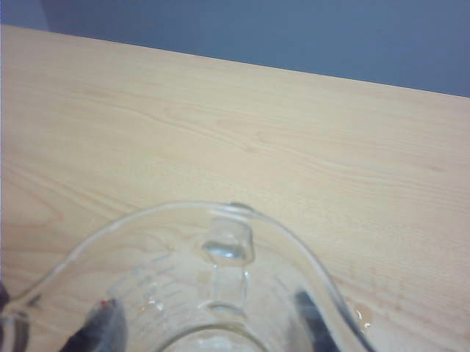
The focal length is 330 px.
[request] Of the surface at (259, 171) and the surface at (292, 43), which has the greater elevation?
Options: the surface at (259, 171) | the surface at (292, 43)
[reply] the surface at (292, 43)
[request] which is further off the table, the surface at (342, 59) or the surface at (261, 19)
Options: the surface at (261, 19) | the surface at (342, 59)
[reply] the surface at (261, 19)
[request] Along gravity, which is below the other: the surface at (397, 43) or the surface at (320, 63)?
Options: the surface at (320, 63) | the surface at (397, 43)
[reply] the surface at (320, 63)
